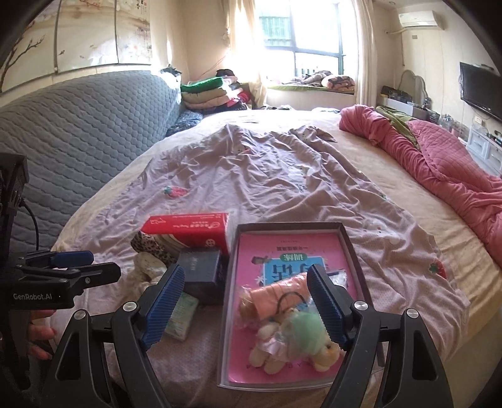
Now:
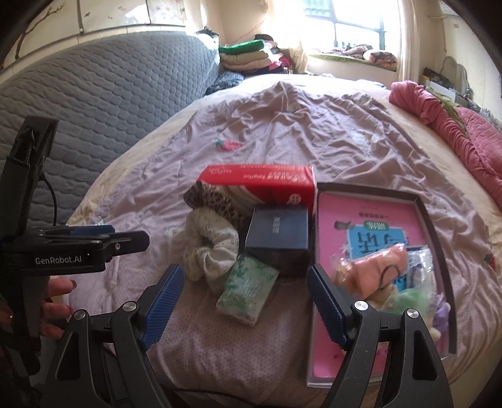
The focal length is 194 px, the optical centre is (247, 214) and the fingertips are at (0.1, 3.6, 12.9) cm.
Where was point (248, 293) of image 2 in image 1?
[175, 315]
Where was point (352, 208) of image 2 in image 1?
[270, 244]
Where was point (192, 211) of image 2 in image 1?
[137, 255]
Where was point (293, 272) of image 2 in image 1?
[212, 300]
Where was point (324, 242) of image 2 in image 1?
[240, 275]
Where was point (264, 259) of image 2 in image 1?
[186, 290]
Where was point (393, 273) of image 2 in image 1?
[294, 299]
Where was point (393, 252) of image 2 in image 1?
[294, 281]
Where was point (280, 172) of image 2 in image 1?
[201, 221]
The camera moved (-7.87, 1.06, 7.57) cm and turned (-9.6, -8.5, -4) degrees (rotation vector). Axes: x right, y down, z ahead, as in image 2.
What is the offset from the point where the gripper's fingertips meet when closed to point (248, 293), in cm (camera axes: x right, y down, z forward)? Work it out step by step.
Same point in image 1: (175, 315)
Lens distortion: too large to triangulate
Depth ~ 20.3 cm
Right of the camera ~ 0.1 cm
Down from the camera ~ 8.7 cm
Offset = (right, down, depth) - fingertips = (0.1, 8.7, 20.3) - (0.1, 3.6, 12.9) = (0.0, 5.1, 7.4) cm
Would closing now pinch that exact spot? no
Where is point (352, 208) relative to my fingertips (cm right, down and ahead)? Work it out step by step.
Same point in image 1: (270, 244)
Lens distortion: too large to triangulate
Depth ~ 29.8 cm
Right of the camera ~ 17.9 cm
Down from the camera ~ -1.0 cm
Offset = (right, down, depth) - fingertips = (17.9, -1.0, 29.8) - (0.1, 3.6, 12.9) = (17.8, -4.6, 16.9) cm
Would closing now pinch that exact spot? no
